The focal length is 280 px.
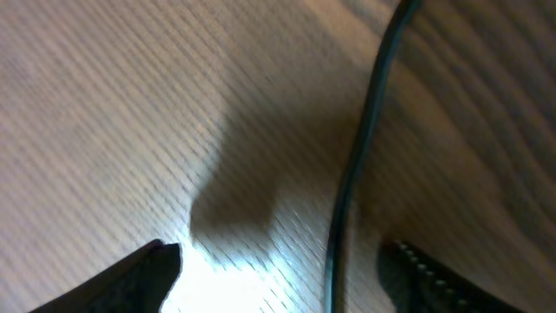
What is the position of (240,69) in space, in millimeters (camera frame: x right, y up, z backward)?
(-14, 31, -100)

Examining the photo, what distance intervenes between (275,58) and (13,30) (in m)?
0.11

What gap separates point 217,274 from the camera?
11.2cm

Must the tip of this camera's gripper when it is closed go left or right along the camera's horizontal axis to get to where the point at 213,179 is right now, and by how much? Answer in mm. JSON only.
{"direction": "left", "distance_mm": 24}

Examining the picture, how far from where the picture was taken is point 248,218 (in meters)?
0.11

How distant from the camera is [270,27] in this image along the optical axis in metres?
0.10

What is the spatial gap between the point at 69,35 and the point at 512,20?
155 millimetres

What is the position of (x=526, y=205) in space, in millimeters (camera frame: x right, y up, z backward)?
(80, -16, -90)

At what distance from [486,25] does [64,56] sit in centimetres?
15.1

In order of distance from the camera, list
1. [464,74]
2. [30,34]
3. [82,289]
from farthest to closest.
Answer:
[30,34] → [464,74] → [82,289]

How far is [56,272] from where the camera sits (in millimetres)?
126

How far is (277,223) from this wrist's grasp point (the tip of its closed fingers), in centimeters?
1.3

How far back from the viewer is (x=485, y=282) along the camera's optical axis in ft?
0.31

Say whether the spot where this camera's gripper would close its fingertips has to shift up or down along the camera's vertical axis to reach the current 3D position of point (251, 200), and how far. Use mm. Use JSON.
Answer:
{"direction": "up", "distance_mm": 17}

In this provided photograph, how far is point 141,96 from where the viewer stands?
4.23 inches

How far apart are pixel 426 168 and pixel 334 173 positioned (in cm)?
3.1

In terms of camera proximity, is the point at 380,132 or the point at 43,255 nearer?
the point at 380,132

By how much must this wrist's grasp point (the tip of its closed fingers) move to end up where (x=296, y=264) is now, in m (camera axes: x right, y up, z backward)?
(0.007, -0.007, -0.011)

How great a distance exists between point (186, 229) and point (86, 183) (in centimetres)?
4.8

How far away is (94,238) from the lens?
0.12m

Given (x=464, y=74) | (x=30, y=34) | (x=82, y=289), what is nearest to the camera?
(x=82, y=289)

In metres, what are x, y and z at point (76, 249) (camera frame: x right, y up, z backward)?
(-0.089, -0.041, -0.122)

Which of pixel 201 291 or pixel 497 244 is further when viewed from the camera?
pixel 201 291

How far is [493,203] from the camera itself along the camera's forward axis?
9.2 centimetres

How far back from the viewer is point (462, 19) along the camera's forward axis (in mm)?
87

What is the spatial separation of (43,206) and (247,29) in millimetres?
116

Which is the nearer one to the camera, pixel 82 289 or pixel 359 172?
pixel 82 289
